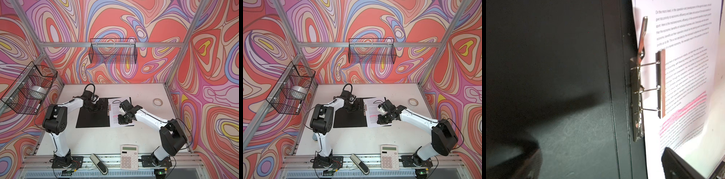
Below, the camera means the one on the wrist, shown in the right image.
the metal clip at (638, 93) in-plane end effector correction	1.9 inches to the right, then 0.7 inches up.
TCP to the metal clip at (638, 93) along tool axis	2.4 inches.
